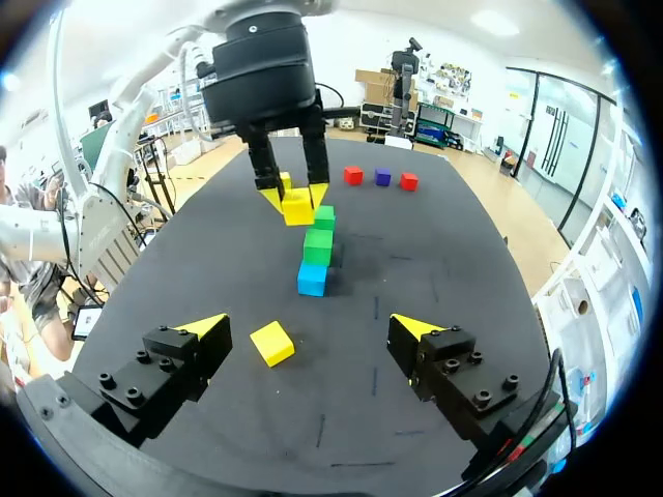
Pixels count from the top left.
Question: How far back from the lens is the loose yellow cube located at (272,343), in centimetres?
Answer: 18.0 cm

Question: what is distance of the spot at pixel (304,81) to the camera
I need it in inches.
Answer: 3.9 in

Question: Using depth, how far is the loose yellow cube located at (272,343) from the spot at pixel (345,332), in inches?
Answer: 3.2 in

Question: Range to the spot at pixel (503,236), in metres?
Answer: 1.534 m

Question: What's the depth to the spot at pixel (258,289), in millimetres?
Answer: 258 mm

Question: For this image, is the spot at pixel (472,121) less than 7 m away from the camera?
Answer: yes

